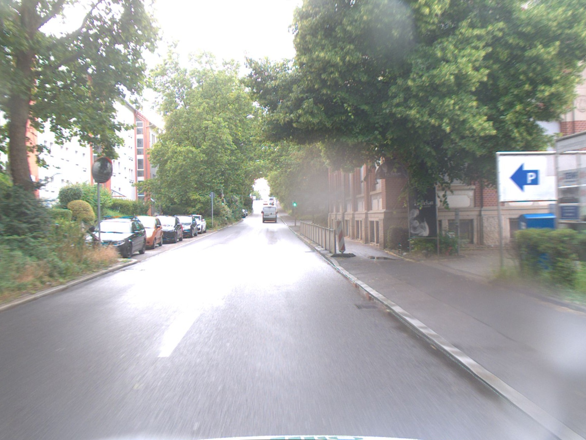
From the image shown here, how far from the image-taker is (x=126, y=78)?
18.7 meters

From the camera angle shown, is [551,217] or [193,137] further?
[193,137]

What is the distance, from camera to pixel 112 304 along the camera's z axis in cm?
1072

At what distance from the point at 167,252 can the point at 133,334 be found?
1772cm

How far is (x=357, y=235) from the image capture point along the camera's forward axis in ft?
105

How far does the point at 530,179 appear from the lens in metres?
12.4

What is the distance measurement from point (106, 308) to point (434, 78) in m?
9.91

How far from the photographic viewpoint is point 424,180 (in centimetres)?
1844

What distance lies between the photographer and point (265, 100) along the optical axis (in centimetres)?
2114

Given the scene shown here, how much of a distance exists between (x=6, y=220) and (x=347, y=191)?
980 inches

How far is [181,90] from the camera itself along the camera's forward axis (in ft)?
181

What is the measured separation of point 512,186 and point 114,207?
4461 cm

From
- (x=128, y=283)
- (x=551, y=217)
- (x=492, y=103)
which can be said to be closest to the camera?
(x=551, y=217)

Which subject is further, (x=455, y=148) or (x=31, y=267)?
(x=455, y=148)

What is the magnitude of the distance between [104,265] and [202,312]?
26.8 feet

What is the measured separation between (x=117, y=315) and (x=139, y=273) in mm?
6911

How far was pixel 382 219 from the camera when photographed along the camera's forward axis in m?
23.6

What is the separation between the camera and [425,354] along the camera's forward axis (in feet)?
22.5

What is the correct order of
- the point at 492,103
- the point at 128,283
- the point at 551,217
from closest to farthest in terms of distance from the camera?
the point at 551,217
the point at 128,283
the point at 492,103

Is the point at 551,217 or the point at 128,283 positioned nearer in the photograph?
the point at 551,217

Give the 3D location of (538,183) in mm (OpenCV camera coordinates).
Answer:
(5144, -716, 12426)

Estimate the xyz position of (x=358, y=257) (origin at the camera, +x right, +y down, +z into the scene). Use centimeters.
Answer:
(221, 122, 2013)

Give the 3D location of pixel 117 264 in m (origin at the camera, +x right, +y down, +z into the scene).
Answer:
(-5.26, 1.29, 17.71)
